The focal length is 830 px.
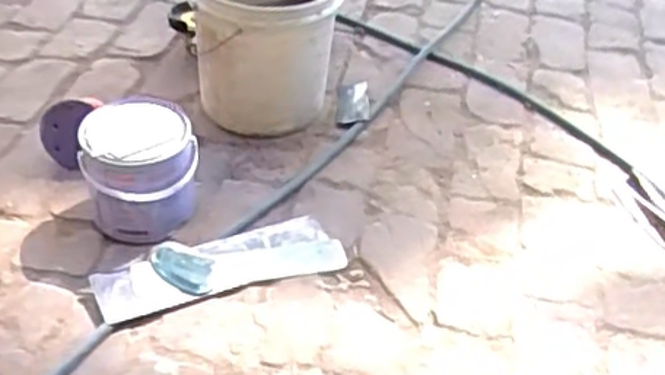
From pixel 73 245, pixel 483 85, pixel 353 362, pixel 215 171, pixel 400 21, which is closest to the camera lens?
pixel 353 362

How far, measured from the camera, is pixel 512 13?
1.894 metres

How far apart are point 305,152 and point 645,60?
30.61 inches

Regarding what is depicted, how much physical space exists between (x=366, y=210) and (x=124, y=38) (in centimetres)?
74.7

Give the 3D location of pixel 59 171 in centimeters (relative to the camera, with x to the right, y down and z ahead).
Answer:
(-47.1, -2.8, 141.9)

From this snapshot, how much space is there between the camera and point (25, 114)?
1.599 metres

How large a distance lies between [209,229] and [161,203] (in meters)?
0.098

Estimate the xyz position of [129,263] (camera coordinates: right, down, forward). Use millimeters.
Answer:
(-300, 112, 1222)

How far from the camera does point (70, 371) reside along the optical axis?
1.086 metres

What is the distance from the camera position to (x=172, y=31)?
67.38 inches

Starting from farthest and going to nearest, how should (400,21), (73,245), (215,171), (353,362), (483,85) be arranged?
1. (400,21)
2. (483,85)
3. (215,171)
4. (73,245)
5. (353,362)

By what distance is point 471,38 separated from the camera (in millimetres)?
1802

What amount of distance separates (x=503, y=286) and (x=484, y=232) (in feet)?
0.385

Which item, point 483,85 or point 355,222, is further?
point 483,85

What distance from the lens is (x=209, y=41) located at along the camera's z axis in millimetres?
1416

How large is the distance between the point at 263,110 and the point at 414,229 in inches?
14.73

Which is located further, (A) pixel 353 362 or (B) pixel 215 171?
(B) pixel 215 171

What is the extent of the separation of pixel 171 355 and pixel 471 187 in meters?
0.590

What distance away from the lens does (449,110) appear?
159.5 centimetres

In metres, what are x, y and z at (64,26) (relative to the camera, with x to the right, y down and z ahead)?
(-0.612, -0.366, 1.877)

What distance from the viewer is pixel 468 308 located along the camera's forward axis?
122.2cm

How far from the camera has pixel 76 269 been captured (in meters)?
1.229

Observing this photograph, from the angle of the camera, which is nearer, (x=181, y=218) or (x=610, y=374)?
(x=610, y=374)
